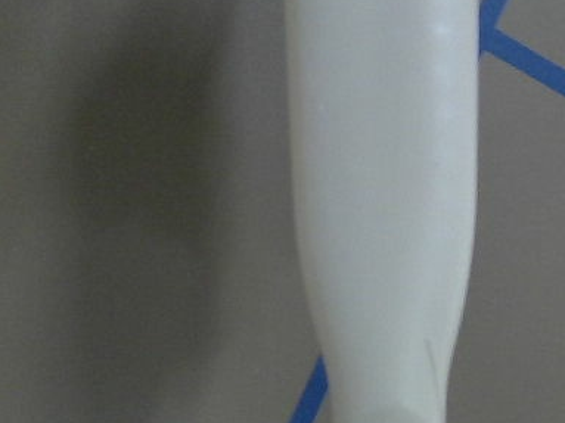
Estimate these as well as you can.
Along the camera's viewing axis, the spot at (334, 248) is 124 millimeters out.
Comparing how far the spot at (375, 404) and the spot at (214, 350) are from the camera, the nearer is the spot at (375, 404).
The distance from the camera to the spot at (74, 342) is 272 millimeters.
